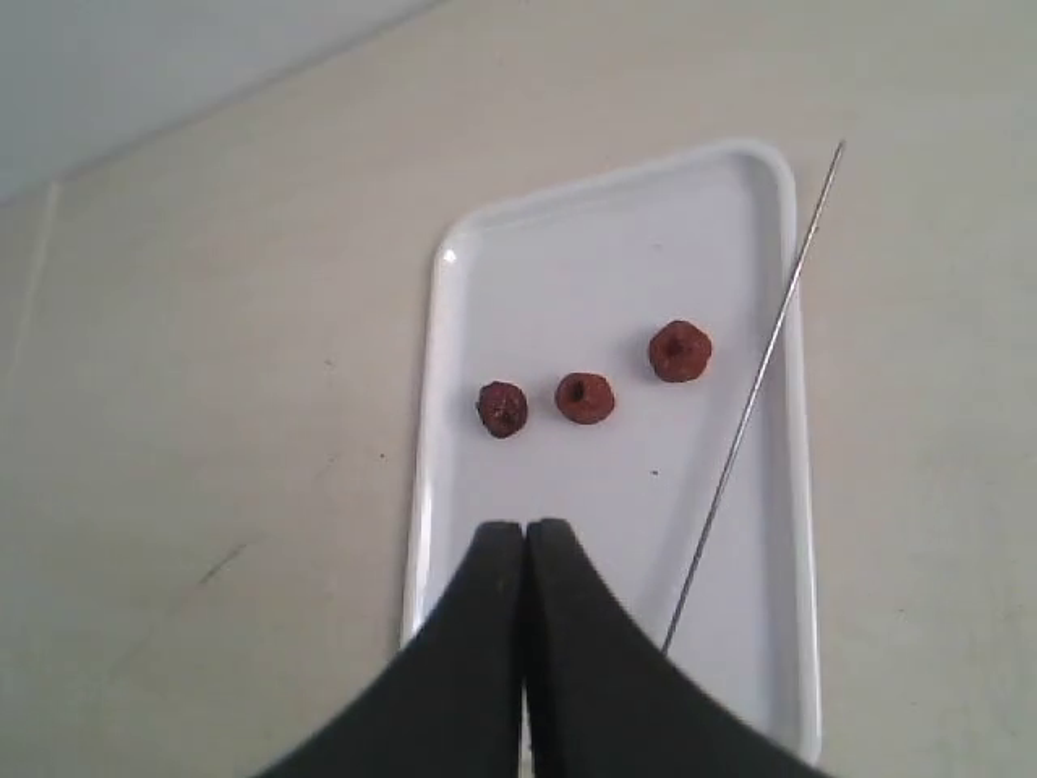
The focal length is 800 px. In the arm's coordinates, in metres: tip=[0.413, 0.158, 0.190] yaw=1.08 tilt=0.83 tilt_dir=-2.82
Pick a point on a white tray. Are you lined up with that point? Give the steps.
White tray: at (556, 282)
Spot straight below the gripper: (879, 545)
Offset right in the picture ~ -0.142 m
Offset up in the picture ~ 0.120 m
Picture right, in the arm's axes = (cos(yaw), sin(yaw)) = (cos(1.08), sin(1.08)) = (0.471, 0.882)
Picture up, in the arm's axes = (-sin(yaw), cos(yaw)) = (-0.882, 0.471)
Move = offset right * picture right + offset up * picture up = -0.142 * (0.471, 0.882) + 0.120 * (-0.882, 0.471) = (-0.173, -0.069) m
Goal = tip + move = (0.413, 0.158) + (-0.173, -0.069) = (0.240, 0.089) m
Length of the move = sqrt((-0.173)**2 + (-0.069)**2) = 0.186 m
Lined up (within 0.02 m)? 0.186 >= 0.02, so no
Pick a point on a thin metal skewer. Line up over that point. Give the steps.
Thin metal skewer: at (807, 239)
Spot straight below the gripper: (879, 545)
Offset right in the picture ~ -0.021 m
Offset up in the picture ~ 0.120 m
Picture right, in the arm's axes = (cos(yaw), sin(yaw)) = (cos(1.08), sin(1.08)) = (0.471, 0.882)
Picture up, in the arm's axes = (-sin(yaw), cos(yaw)) = (-0.882, 0.471)
Move = offset right * picture right + offset up * picture up = -0.021 * (0.471, 0.882) + 0.120 * (-0.882, 0.471) = (-0.116, 0.038) m
Goal = tip + move = (0.413, 0.158) + (-0.116, 0.038) = (0.297, 0.196) m
Length of the move = sqrt((-0.116)**2 + 0.038**2) = 0.122 m
Lined up already (within 0.02 m)? 0.122 >= 0.02, so no
